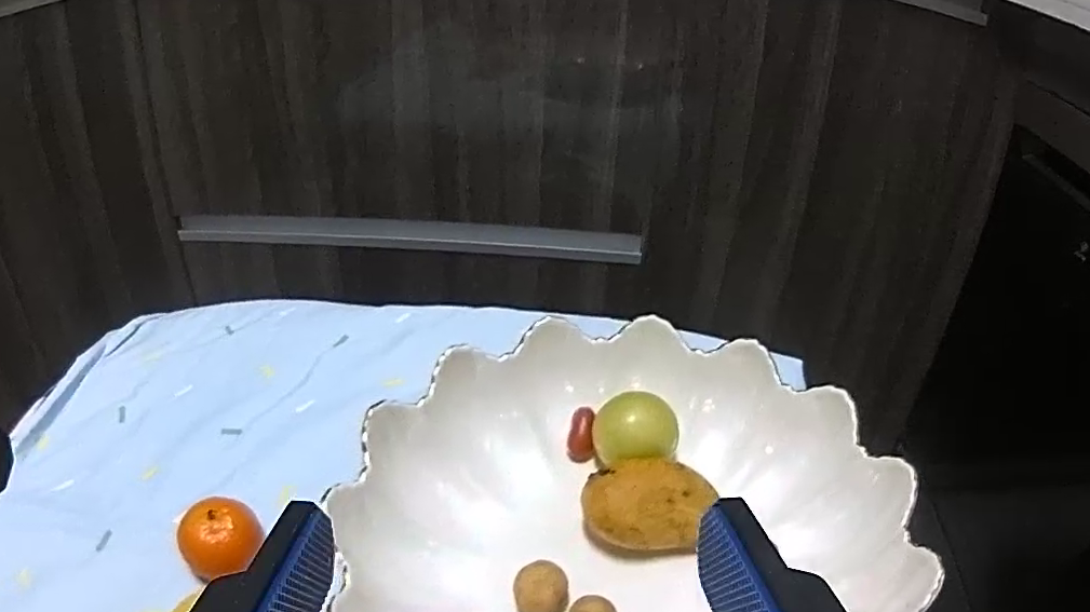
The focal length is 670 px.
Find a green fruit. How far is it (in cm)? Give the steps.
Location: (633, 425)
Edges: (593, 430), (677, 421)
Apparent span = √((677 - 593)² + (430 - 421)²) = 84 px
Actual span ≈ 4.7 cm
Distance = focal length · actual span / apparent span = 670 · 4.7 / 84 = 37.5 cm
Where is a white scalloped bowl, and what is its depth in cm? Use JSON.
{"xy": [465, 488], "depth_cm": 36.3}
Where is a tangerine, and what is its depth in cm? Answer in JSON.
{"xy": [219, 536], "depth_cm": 30.7}
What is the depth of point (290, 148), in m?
0.717
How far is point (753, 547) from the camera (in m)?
0.099
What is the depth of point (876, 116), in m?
0.620
